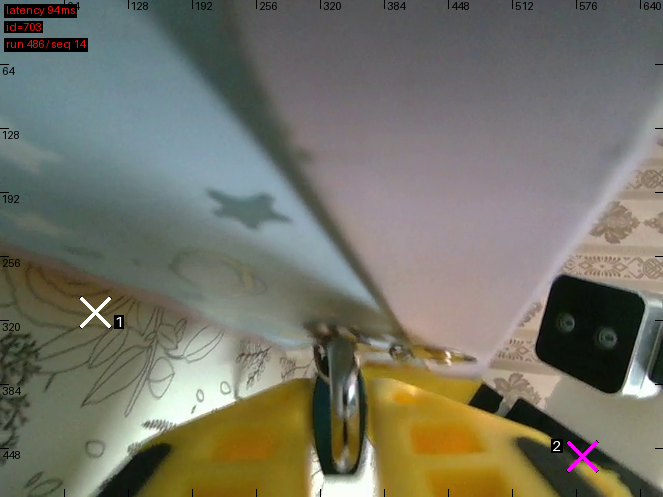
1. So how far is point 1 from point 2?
16.4 cm
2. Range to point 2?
14.5 cm
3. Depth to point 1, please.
8.0 cm
